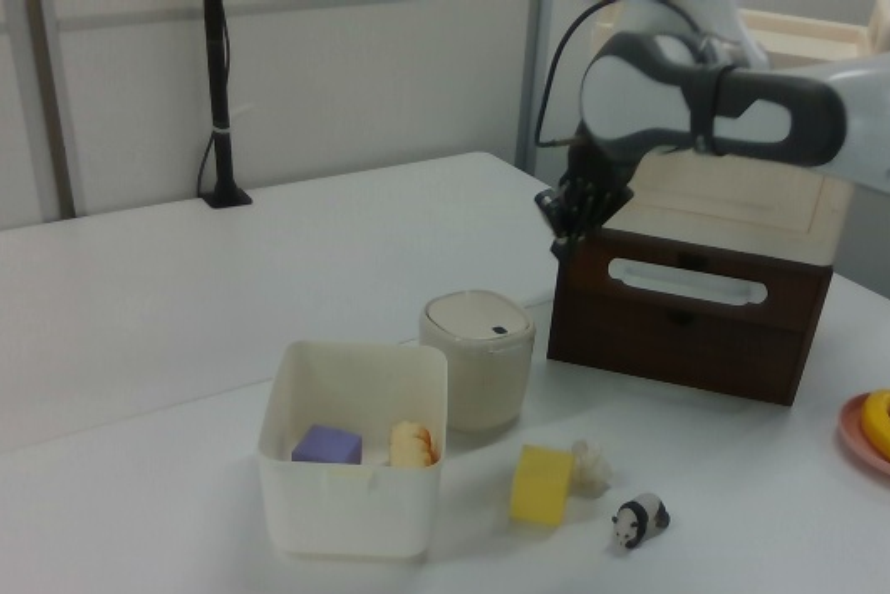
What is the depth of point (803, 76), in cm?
74.0
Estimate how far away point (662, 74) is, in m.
0.81
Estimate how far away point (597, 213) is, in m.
1.11
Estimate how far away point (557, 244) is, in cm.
114.6
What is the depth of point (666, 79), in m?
0.81
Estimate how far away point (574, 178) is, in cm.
106.0
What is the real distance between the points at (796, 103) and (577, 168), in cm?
34.7
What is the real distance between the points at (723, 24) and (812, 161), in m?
0.21
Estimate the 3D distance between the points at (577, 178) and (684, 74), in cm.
26.8
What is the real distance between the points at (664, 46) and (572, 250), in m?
0.34
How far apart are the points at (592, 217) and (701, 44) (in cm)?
27.6
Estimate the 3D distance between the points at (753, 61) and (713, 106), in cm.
13.8
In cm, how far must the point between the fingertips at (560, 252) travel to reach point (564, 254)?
1.6
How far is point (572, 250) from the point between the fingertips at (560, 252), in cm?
1.7
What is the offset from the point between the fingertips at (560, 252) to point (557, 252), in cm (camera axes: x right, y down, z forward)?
-0.5, 0.3, -1.8
